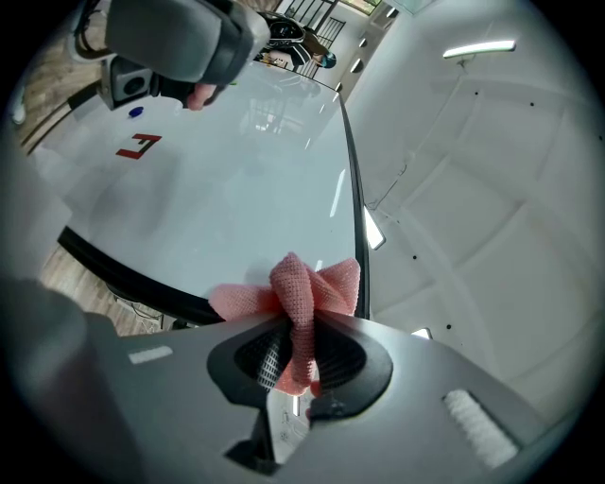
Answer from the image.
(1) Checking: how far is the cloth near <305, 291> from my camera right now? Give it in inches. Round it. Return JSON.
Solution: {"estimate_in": 4}
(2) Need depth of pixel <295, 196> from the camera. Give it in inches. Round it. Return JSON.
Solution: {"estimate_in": 6}
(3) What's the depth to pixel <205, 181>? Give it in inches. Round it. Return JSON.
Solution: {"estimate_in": 5}
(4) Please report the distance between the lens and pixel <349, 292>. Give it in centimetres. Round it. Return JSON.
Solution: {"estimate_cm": 11}
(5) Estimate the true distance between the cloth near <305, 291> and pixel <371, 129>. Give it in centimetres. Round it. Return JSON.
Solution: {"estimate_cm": 370}
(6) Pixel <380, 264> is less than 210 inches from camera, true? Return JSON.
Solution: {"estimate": true}
